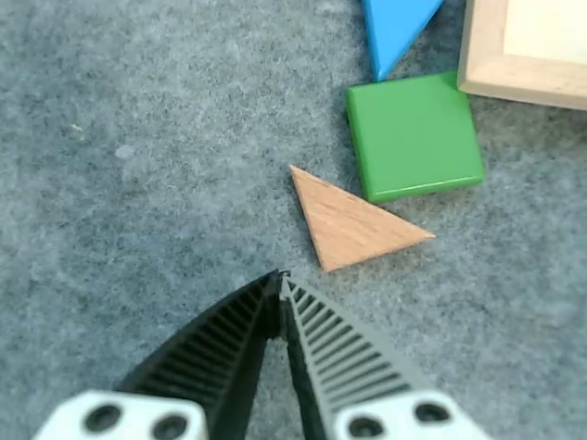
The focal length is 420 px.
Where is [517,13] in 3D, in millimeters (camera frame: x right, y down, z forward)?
(71, -65, 132)

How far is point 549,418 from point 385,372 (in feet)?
0.263

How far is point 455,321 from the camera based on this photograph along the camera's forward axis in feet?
0.429

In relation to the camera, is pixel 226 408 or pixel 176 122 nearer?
pixel 226 408

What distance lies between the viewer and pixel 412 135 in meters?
0.126

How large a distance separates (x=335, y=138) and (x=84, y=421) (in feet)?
0.334

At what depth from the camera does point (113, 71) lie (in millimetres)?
142

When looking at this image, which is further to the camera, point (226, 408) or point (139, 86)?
point (139, 86)

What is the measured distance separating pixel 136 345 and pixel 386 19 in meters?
0.129

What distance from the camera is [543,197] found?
0.131m

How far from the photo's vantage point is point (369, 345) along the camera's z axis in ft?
0.300

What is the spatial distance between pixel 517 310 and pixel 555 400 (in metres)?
0.029

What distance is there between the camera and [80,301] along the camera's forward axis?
13.8cm

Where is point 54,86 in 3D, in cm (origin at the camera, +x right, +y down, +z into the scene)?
(-8.1, -4.5, 14.3)

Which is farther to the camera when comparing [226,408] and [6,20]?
[6,20]

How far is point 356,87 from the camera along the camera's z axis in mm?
129

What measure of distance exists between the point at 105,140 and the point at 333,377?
108 millimetres

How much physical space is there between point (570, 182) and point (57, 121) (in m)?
0.168

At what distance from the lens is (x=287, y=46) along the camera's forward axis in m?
0.139

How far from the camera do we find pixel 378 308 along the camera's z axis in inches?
5.21

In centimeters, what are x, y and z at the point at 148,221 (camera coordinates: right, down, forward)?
(-4.8, 0.1, 13.8)
